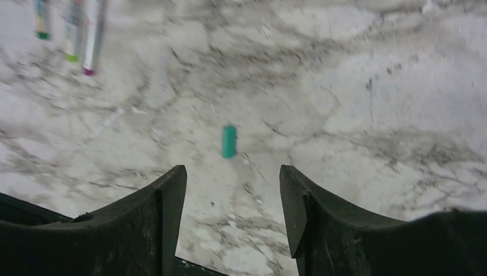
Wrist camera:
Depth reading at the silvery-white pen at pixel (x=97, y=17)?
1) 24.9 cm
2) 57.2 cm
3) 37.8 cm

1) 24.9 cm

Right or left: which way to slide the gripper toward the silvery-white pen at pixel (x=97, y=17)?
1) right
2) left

2) left

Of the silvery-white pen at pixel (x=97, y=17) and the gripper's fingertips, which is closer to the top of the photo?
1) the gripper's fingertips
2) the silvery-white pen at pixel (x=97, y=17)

2) the silvery-white pen at pixel (x=97, y=17)

